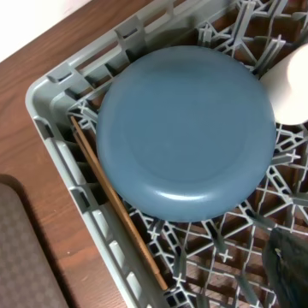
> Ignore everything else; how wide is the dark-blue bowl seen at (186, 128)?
0.180 metres
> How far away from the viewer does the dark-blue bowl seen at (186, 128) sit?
0.272 metres
